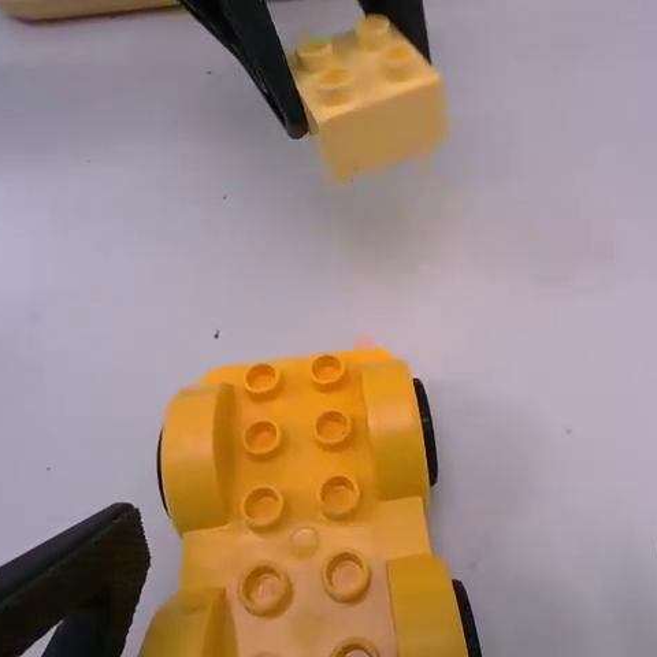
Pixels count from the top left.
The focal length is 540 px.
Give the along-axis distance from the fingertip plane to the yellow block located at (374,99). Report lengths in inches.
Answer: 2.8 in
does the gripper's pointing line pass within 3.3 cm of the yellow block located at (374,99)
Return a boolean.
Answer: False
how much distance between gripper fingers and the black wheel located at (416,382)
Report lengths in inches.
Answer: 1.6 in
